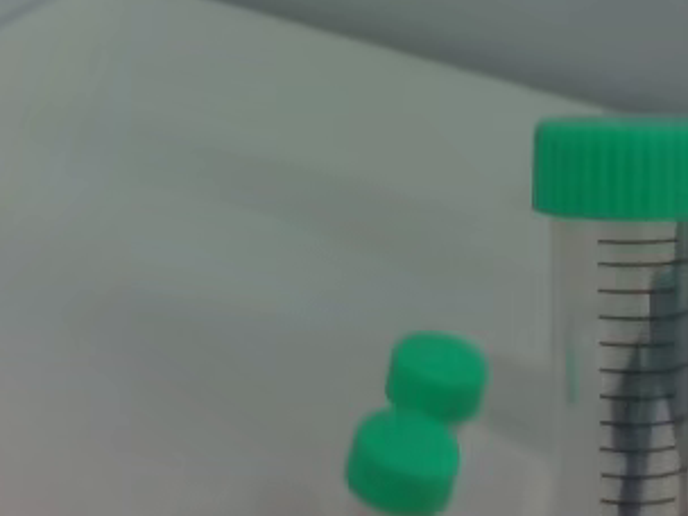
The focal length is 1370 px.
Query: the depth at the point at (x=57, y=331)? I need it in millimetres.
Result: 485
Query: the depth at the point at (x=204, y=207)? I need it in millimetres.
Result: 592
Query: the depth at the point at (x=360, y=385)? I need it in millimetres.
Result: 501
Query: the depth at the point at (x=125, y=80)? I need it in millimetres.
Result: 693
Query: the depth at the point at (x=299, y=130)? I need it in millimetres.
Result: 690
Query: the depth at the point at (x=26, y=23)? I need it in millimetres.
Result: 729
